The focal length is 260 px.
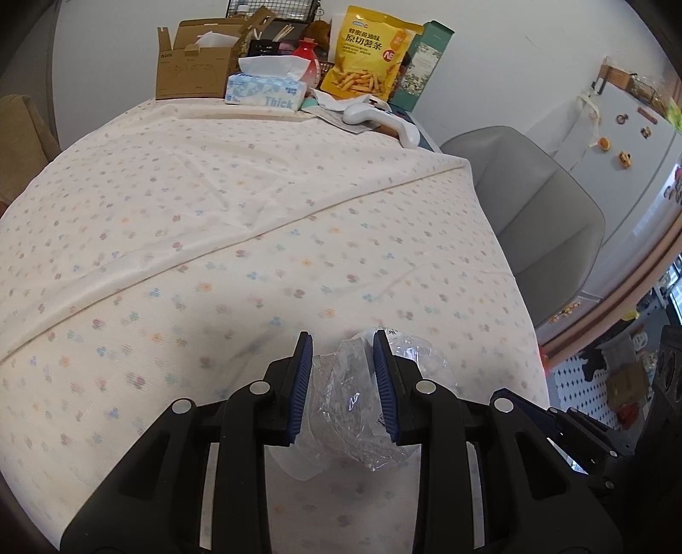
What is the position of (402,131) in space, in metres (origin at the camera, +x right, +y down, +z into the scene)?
(0.114, -0.261, 0.426)

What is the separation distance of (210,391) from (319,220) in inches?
6.67

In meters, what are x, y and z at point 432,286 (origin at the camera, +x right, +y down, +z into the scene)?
(0.083, 0.012, 0.229)

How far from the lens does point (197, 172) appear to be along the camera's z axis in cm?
22.9

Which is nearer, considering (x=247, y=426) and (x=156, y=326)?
(x=247, y=426)

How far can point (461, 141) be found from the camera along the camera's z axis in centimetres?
52.9

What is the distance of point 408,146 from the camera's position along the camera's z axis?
0.424 m

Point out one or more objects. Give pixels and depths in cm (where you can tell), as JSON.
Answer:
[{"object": "tissue box", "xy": [267, 88], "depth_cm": 34.8}, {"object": "crumpled clear plastic wrapper", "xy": [354, 409]}, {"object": "yellow snack bag", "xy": [369, 51], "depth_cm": 48.9}, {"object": "floral tablecloth", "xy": [213, 222], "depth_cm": 19.4}, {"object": "cardboard box", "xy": [192, 68]}]

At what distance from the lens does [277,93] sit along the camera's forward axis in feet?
1.173

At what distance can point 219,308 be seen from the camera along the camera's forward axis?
6.15 inches

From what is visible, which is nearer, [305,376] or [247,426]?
[247,426]

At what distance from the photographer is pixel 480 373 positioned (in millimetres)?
184

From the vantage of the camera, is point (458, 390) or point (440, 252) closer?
point (458, 390)

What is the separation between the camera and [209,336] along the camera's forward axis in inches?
5.64

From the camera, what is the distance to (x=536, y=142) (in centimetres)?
78.8

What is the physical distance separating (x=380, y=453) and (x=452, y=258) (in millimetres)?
215

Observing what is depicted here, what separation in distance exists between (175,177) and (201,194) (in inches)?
1.87

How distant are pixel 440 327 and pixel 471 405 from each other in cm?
13.4
